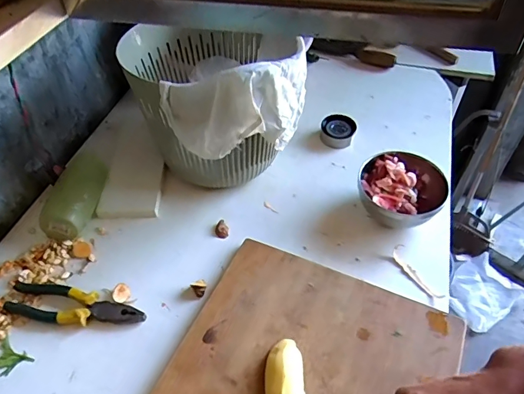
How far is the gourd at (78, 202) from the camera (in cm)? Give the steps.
Opposite edges: (95, 155), (53, 239)
Physical size across the view ≈ 15.4 cm
Apparent size = √((95 - 53)² + (239 - 155)²) = 94 px
Focal length ≈ 430 px
Depth = focal length × physical size / apparent size = 430 × 15.4 / 94 = 70.4 cm
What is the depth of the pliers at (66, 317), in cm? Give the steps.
Opposite edges: (5, 301), (146, 318)
Physical size across the view ≈ 20.0 cm
Apparent size = √((146 - 5)² + (318 - 301)²) = 142 px
Depth = focal length × physical size / apparent size = 430 × 20.0 / 142 = 60.6 cm
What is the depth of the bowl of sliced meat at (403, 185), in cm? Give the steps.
Opposite edges: (358, 188), (448, 188)
Physical size across the view ≈ 14.8 cm
Apparent size = 448 - 358 = 90 px
Depth = focal length × physical size / apparent size = 430 × 14.8 / 90 = 70.7 cm
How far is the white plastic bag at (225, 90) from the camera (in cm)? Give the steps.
Opposite edges: (159, 98), (305, 98)
Physical size across the view ≈ 21.0 cm
Apparent size = 305 - 159 = 146 px
Depth = focal length × physical size / apparent size = 430 × 21.0 / 146 = 61.8 cm
